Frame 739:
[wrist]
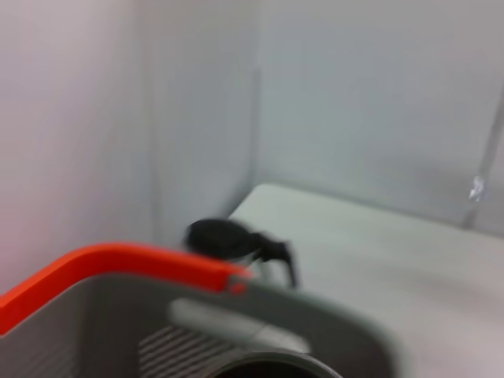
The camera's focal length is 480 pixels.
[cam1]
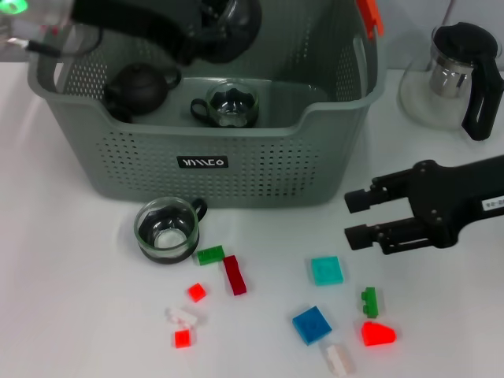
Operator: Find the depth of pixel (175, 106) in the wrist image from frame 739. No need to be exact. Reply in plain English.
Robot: Pixel (175, 106) in the wrist image from frame 739 has a depth from the camera of 570 mm.
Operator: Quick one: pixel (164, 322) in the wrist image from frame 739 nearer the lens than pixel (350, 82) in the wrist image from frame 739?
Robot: yes
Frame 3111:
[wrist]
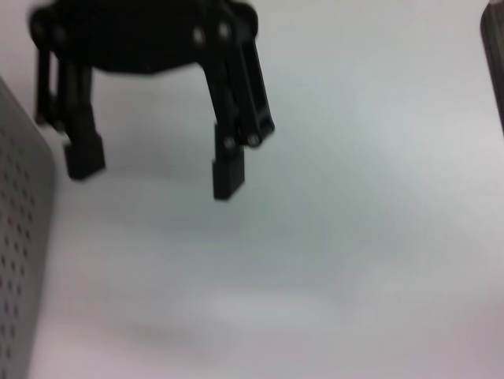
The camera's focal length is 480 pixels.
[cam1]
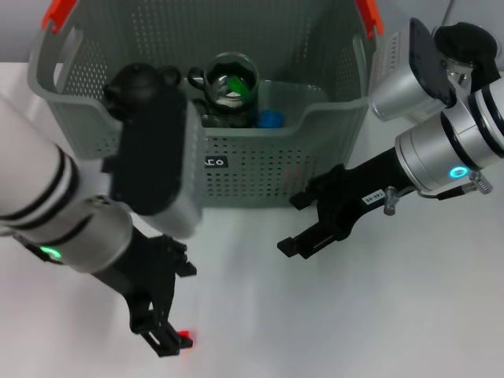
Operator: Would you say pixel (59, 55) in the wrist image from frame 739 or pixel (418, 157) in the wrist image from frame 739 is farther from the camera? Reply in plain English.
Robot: Of pixel (59, 55) in the wrist image from frame 739 and pixel (418, 157) in the wrist image from frame 739, the camera is farther from pixel (418, 157) in the wrist image from frame 739.
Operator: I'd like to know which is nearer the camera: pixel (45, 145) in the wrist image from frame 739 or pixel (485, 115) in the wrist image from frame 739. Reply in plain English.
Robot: Of pixel (485, 115) in the wrist image from frame 739 and pixel (45, 145) in the wrist image from frame 739, the one nearer the lens is pixel (45, 145) in the wrist image from frame 739.
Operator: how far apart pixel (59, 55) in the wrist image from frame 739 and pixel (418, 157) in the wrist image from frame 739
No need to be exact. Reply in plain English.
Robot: In the real scene, pixel (59, 55) in the wrist image from frame 739 and pixel (418, 157) in the wrist image from frame 739 are separated by 577 mm, point to point.
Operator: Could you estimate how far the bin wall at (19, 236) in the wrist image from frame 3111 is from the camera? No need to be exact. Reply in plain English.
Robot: The bin wall at (19, 236) in the wrist image from frame 3111 appears at a camera distance of 247 mm.
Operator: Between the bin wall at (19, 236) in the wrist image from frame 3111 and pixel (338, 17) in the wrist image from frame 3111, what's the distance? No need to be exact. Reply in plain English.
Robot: Pixel (338, 17) in the wrist image from frame 3111 lies at a distance from the bin wall at (19, 236) in the wrist image from frame 3111 of about 261 mm.
